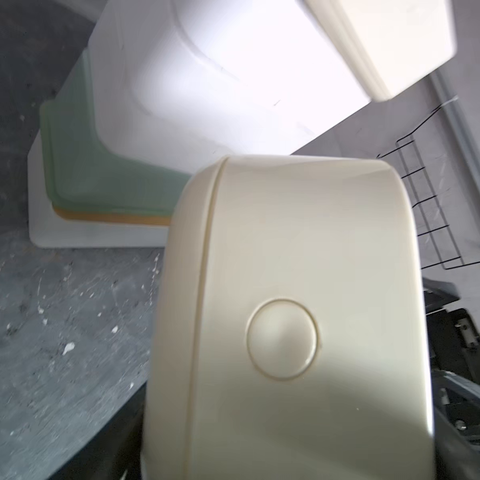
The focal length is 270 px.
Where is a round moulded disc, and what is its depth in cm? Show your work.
Pixel: (282, 339)
Edge pixels: (245, 339), (319, 339)
Apparent span = 319 - 245 = 74 px
Actual span ≈ 1.6 cm
Distance from the camera = focal length · actual span / apparent span = 270 · 1.6 / 74 = 5.8 cm
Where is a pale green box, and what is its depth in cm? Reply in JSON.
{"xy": [89, 174], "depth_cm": 24.5}
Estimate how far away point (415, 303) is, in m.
0.063
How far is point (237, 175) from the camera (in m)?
0.071
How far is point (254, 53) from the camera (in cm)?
17.1
